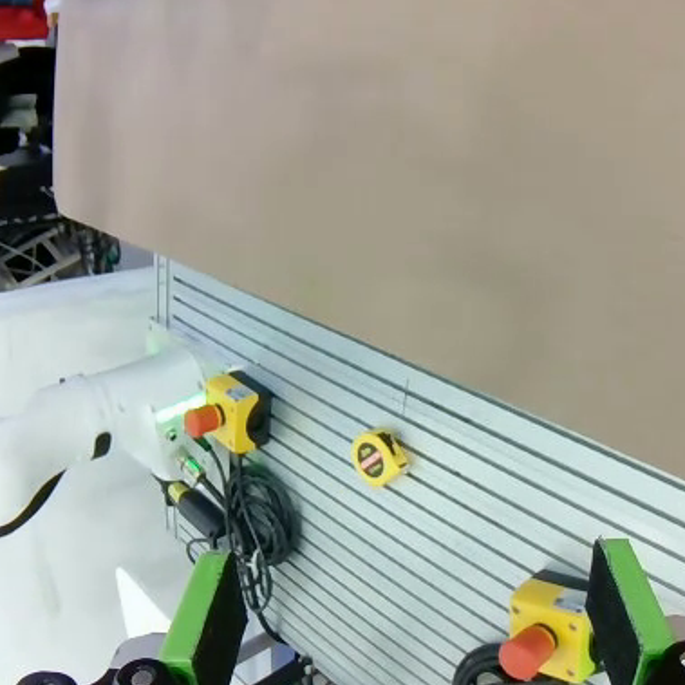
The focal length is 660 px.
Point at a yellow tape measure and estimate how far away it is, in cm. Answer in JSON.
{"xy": [378, 454], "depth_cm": 68.5}
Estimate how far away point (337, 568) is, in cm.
82.5
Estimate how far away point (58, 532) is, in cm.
183.4
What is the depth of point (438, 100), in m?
0.392
